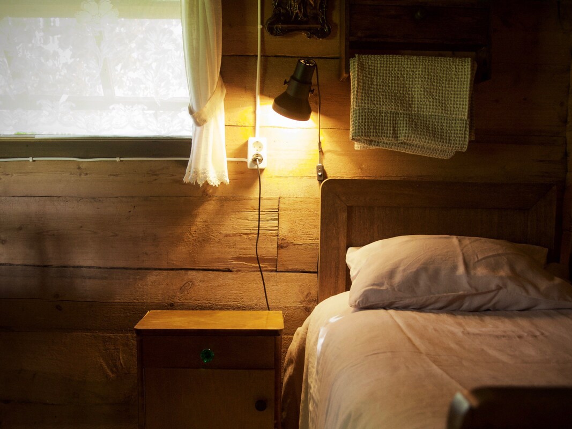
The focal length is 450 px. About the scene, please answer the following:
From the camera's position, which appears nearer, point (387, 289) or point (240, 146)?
point (387, 289)

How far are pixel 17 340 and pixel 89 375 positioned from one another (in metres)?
0.31

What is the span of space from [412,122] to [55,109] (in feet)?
4.29

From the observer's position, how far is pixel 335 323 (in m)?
1.28

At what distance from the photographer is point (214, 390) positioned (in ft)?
4.56

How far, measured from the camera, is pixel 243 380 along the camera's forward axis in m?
1.39

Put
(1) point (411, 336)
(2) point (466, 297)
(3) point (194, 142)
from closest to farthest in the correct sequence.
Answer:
(1) point (411, 336) < (2) point (466, 297) < (3) point (194, 142)

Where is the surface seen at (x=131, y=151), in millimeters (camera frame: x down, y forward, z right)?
(-240, 1697, -590)

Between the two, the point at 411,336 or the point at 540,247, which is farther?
the point at 540,247

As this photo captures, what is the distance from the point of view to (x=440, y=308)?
132cm

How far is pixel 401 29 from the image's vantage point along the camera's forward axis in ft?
5.11

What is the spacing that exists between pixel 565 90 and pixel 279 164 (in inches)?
45.6

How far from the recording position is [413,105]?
156 cm

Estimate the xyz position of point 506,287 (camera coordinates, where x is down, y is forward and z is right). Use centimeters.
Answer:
(21, 130, 65)

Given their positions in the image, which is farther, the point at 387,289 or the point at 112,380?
the point at 112,380

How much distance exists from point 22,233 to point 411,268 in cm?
144

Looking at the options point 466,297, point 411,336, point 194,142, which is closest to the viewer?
point 411,336

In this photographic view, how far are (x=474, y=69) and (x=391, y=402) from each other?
4.06 ft

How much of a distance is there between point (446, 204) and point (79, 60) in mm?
1462

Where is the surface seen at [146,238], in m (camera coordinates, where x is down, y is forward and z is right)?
(0.09, 1.72, -0.54)

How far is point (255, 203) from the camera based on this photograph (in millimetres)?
1712

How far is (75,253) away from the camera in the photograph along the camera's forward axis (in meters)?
1.73

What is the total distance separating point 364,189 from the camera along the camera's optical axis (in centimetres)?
167
